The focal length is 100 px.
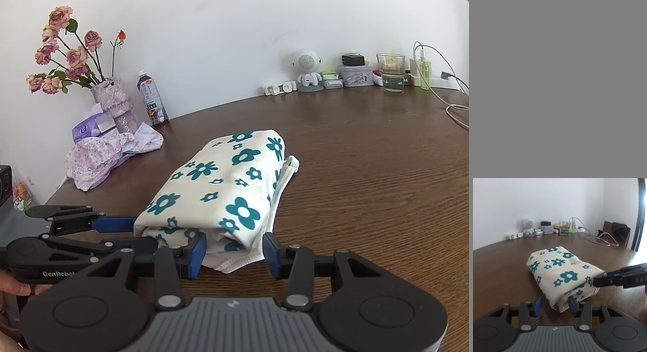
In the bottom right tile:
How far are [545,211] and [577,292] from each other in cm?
77.8

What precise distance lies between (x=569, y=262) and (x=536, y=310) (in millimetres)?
152

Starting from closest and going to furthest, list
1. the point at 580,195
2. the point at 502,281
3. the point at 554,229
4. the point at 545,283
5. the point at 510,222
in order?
1. the point at 545,283
2. the point at 502,281
3. the point at 510,222
4. the point at 554,229
5. the point at 580,195

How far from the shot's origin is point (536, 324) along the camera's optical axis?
0.469ft

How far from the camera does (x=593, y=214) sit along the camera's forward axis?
49.85 inches

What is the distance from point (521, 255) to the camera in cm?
37.6

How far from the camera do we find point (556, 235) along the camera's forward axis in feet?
2.40

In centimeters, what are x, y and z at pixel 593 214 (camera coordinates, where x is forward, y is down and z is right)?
(125.4, -73.5, 47.9)

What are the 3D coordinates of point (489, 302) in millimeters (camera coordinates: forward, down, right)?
(165, 78, -152)

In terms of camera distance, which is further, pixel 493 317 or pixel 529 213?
pixel 529 213

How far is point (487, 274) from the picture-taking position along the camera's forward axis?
0.819ft

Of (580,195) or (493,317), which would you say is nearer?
(493,317)

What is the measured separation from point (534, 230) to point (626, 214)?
1.44 m

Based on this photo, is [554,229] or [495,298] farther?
[554,229]

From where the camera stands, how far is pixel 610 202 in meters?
1.24

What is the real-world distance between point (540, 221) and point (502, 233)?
0.32 m

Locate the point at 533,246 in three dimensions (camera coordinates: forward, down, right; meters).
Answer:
(0.476, -0.094, -0.132)

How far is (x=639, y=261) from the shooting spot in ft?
1.58

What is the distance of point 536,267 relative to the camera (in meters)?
0.22

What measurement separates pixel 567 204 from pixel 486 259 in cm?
88.1

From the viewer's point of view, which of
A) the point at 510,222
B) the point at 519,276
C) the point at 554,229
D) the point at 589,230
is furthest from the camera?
the point at 589,230

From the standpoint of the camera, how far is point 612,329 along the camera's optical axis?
0.162 ft

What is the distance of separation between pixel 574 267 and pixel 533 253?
130 millimetres
